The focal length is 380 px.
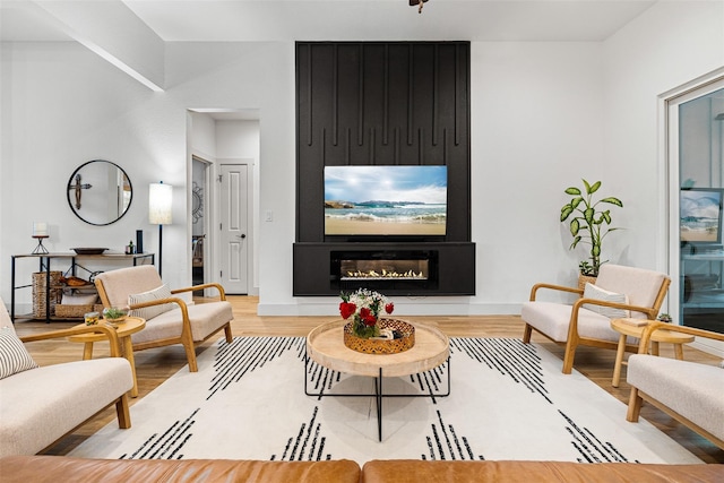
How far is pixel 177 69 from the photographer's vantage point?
4.82m

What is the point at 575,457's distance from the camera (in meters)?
1.86

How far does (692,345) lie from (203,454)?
4329 millimetres

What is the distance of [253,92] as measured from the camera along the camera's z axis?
484cm

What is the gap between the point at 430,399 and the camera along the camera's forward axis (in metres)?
2.44

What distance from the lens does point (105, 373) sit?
1884 millimetres

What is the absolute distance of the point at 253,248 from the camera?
6.38 metres

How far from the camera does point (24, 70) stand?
4.72m

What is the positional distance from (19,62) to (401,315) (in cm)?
573

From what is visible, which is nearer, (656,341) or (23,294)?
(656,341)

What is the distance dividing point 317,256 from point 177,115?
2.55 meters

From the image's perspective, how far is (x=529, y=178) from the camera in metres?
4.88

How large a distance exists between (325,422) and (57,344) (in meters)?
3.06

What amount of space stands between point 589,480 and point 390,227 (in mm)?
3766

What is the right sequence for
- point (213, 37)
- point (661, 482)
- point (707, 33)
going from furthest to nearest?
point (213, 37)
point (707, 33)
point (661, 482)

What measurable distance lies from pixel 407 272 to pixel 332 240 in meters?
1.05

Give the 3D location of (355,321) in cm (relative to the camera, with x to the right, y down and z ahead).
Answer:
(-4, 50, 237)

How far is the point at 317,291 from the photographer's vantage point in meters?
4.72

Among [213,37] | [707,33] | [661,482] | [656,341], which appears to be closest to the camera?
[661,482]

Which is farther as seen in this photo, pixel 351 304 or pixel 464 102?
pixel 464 102

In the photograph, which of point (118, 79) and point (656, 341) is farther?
point (118, 79)

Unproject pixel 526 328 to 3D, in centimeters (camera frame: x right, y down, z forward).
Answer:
(159, 84, 364)

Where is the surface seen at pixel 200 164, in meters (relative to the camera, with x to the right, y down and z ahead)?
(-2.63, -1.25, 6.16)
